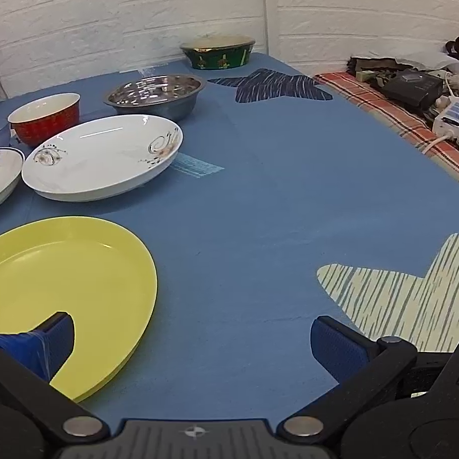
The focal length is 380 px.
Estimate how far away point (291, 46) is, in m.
0.88
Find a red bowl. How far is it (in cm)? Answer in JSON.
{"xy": [44, 118], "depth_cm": 44.7}
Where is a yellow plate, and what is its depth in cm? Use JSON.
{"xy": [89, 268], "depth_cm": 28.3}
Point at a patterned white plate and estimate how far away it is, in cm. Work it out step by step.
Position in the image: (100, 159)
Edge pixels: (23, 180), (182, 136)
Size in pixels = √((182 - 23)² + (180 - 136)²) = 165 px
Physical size ≈ 17.8 cm
Distance = focal length · physical size / size in pixels = 380 · 17.8 / 165 = 41.0 cm
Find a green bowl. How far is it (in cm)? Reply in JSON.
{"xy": [212, 52], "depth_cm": 70.9}
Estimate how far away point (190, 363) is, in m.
0.21
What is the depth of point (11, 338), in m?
0.09
